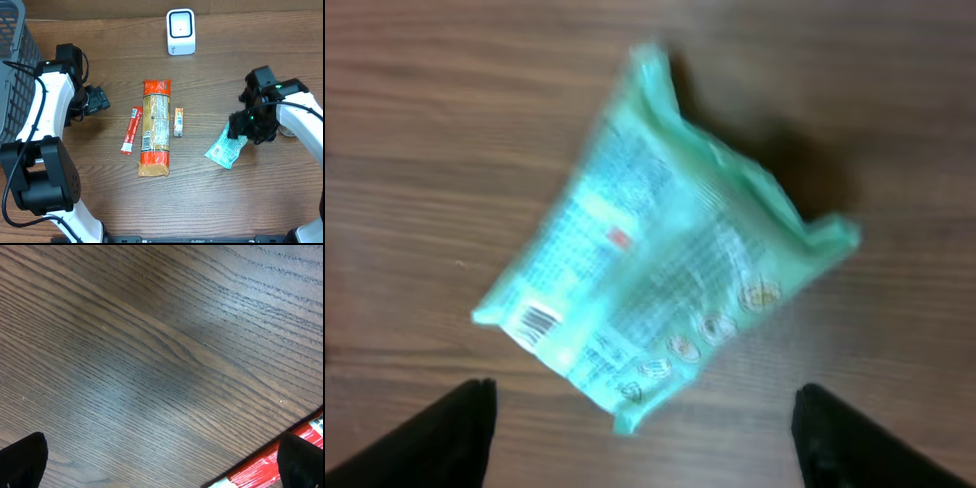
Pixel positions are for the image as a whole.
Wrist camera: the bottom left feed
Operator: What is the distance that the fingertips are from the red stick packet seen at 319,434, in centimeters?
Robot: ~14.8 cm
